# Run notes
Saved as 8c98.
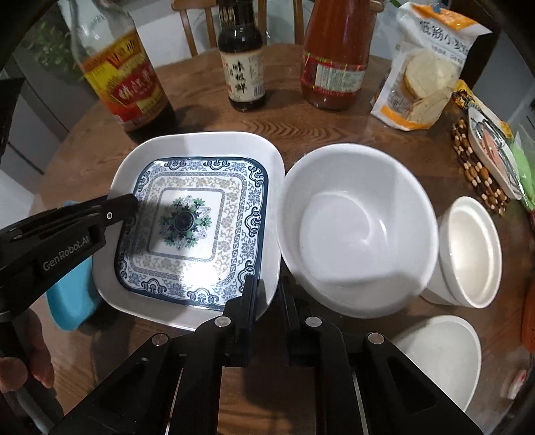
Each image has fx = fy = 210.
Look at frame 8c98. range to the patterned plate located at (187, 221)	15.0cm
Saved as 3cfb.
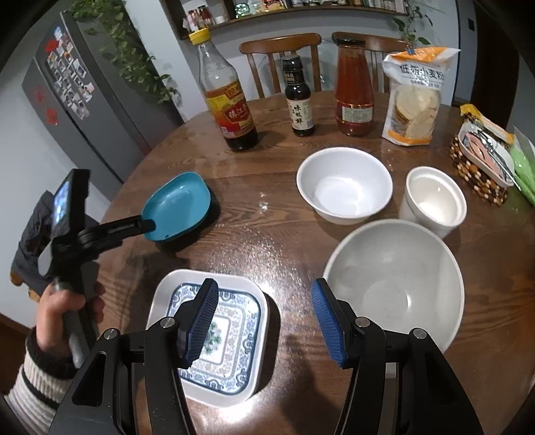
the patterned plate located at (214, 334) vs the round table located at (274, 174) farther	The round table
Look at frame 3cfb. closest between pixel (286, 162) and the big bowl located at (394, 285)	The big bowl located at (394, 285)
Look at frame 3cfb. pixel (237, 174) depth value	34.9cm
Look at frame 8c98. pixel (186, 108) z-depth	22.6cm
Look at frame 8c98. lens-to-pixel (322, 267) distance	13.9cm
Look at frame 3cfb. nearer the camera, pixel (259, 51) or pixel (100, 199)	Pixel (259, 51)
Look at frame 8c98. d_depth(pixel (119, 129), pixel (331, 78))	7.0cm
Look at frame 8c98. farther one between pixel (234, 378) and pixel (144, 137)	Pixel (144, 137)
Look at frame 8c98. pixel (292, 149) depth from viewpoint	19.4cm
